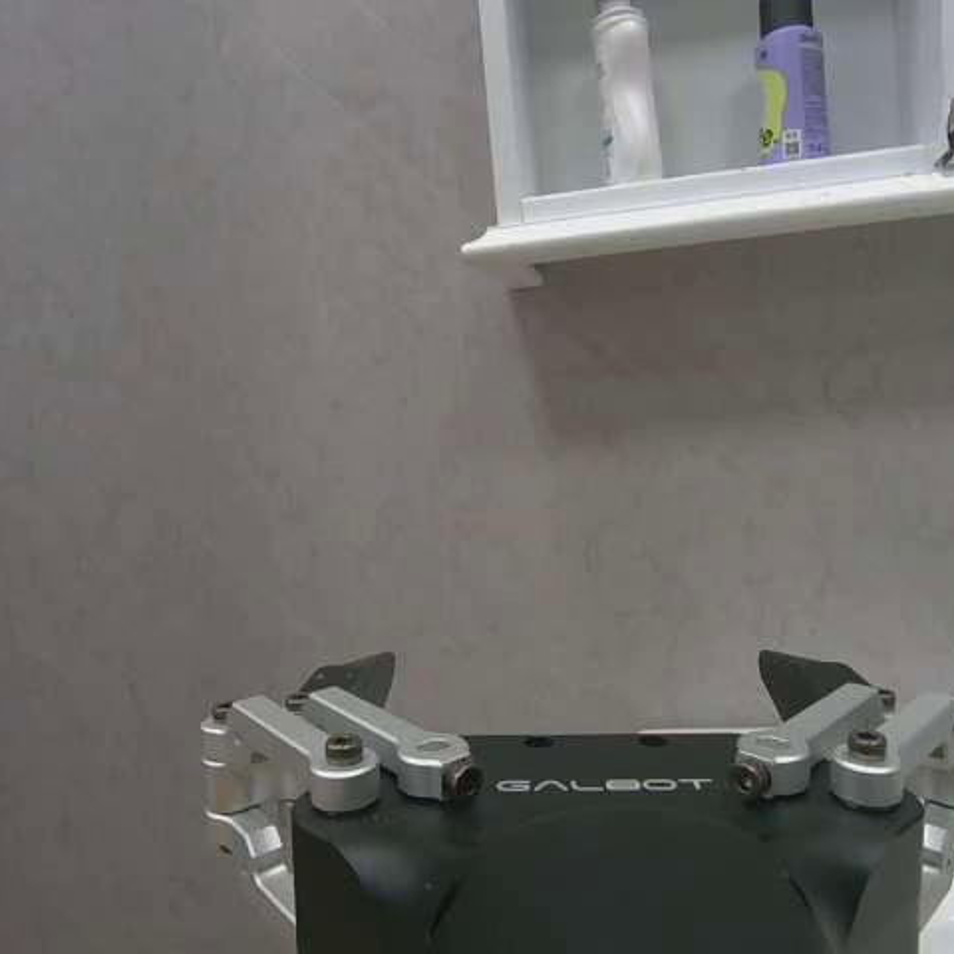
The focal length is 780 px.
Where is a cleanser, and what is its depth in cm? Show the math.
Position in the image: (625, 90)
Endpoints: (600, 94), (653, 88)
Size in the image = sqrt((653 - 600)^2 + (94 - 88)^2) = 53 px
Actual size: about 3.6 cm
Depth = focal length * actual size / size in the image = 780 * 3.6 / 53 = 53.0 cm
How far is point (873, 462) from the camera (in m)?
0.587
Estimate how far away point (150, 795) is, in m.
0.740
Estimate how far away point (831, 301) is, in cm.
58.0
